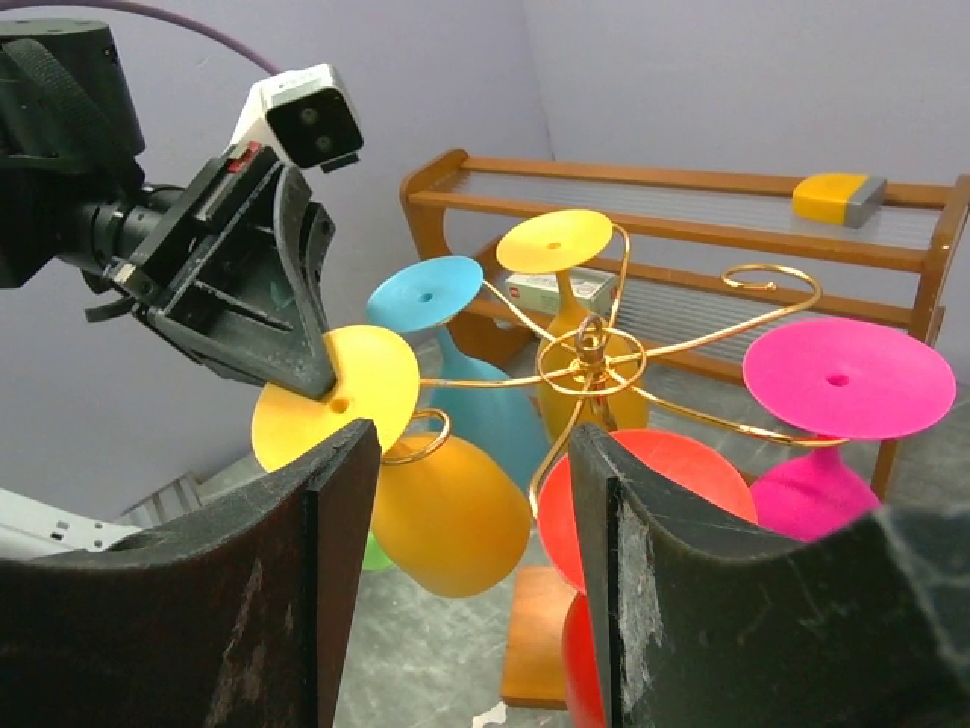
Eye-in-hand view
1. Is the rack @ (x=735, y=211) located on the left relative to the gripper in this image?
no
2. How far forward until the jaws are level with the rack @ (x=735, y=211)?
Around 311 millimetres to go.
